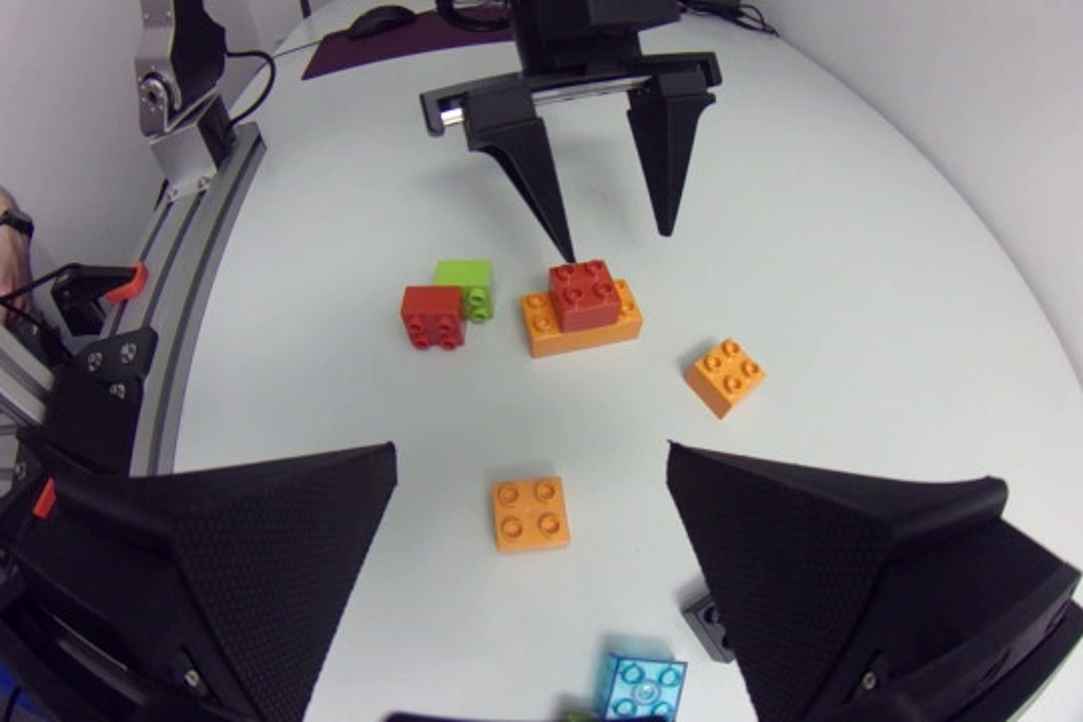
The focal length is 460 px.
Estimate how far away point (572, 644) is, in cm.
17.1
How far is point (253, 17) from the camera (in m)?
1.785
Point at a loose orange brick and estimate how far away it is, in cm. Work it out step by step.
Location: (530, 510)
Opposite edges: (491, 517), (565, 511)
Size in the image = sqrt((565 - 491)^2 + (517 - 511)^2) = 74 px
Real size: about 3.2 cm
Distance = focal length * real size / size in the image = 460 * 3.2 / 74 = 19.9 cm
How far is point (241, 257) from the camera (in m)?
0.306
